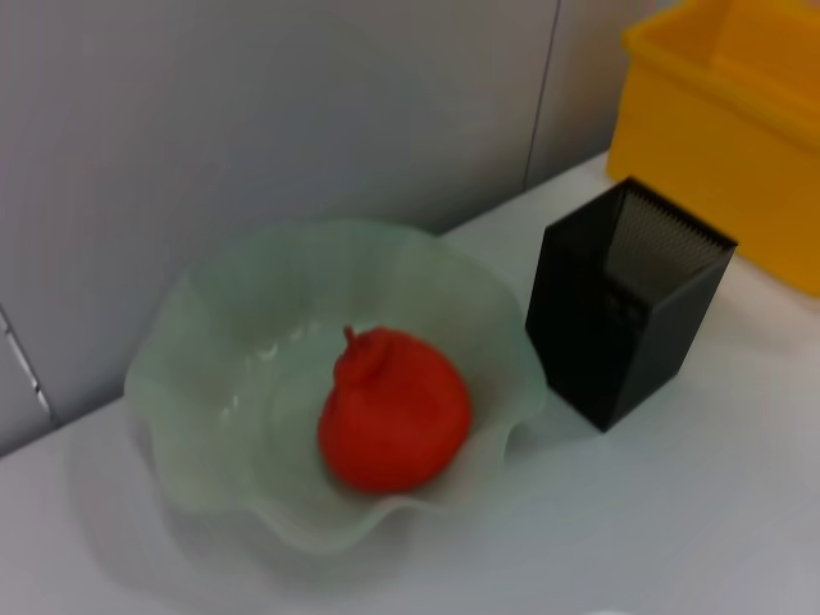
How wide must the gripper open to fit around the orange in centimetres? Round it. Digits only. 8
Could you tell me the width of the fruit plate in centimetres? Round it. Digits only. 22
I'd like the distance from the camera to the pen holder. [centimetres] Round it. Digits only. 39
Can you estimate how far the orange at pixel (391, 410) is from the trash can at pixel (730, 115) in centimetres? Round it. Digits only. 29
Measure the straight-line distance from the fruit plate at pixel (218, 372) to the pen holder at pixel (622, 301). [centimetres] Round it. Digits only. 23
